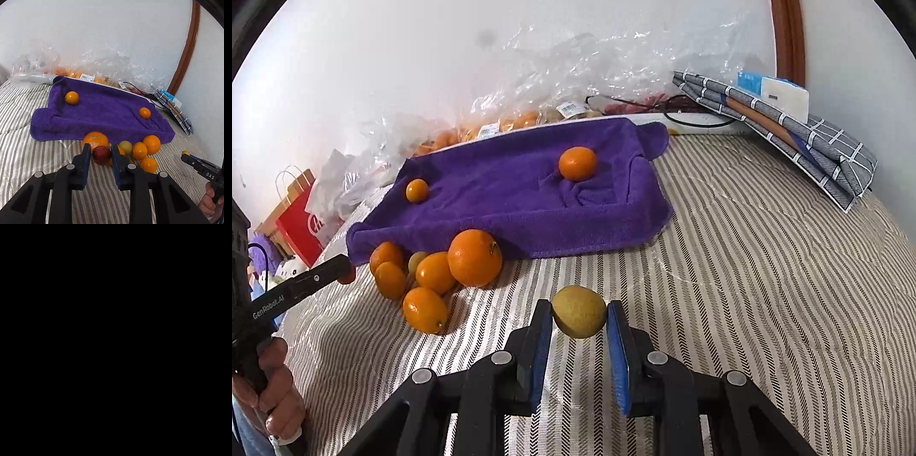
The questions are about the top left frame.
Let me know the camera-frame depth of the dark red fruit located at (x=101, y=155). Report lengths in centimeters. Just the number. 10.1
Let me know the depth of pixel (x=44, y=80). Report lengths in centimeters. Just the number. 27.4
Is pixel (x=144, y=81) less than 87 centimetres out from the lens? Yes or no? Yes.
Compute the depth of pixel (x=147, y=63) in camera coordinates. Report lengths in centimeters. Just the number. 56.3
